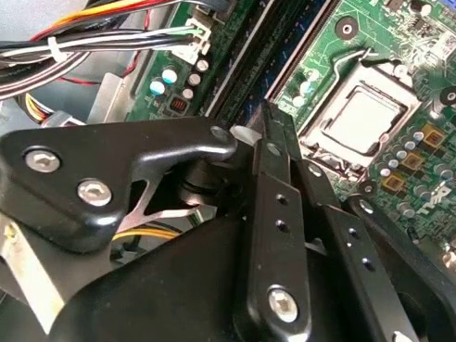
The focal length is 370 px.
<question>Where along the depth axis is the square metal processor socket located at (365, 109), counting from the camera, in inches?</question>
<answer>Maybe 8.1 inches.</answer>
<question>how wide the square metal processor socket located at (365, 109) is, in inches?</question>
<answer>Around 2.3 inches, I'd say.</answer>
